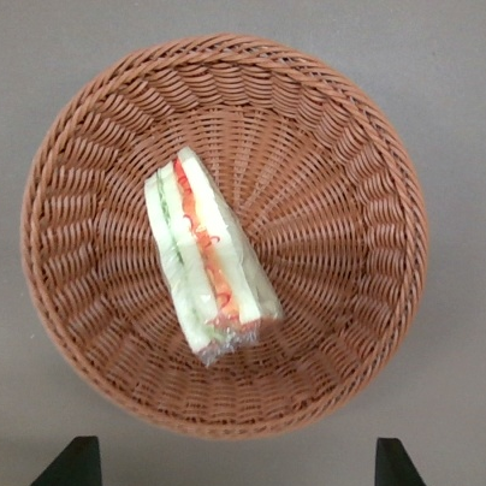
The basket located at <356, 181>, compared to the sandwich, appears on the right side in the image.
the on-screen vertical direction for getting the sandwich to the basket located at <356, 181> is up
